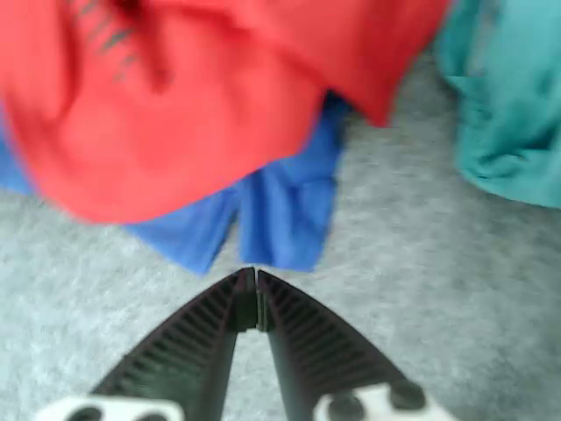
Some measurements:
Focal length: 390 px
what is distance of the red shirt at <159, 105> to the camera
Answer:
I'd say 14.5 centimetres.
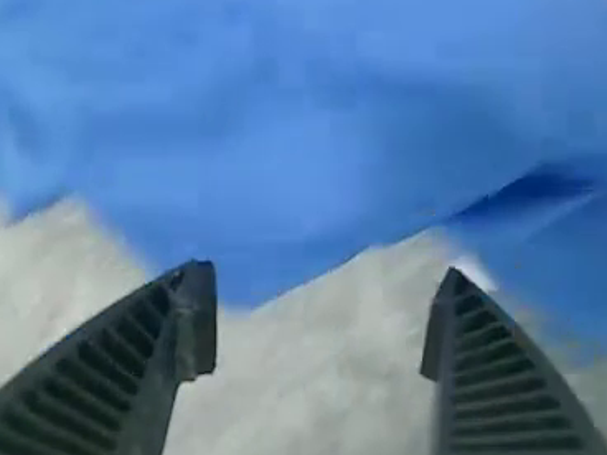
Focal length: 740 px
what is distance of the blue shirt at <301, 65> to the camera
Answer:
I'd say 21.9 centimetres.
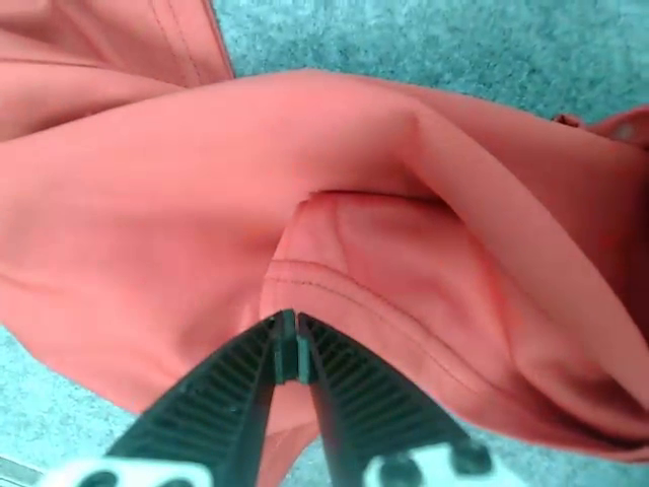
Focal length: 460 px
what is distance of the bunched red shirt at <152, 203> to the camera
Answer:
I'd say 13.8 centimetres.
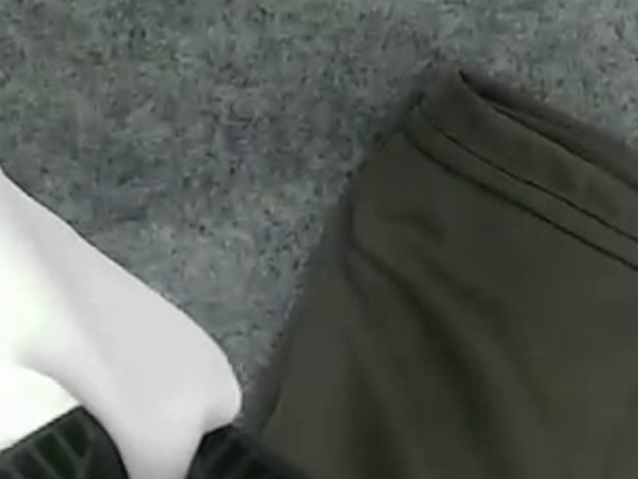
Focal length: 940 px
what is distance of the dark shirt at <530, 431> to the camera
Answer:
I'd say 26.0 centimetres.
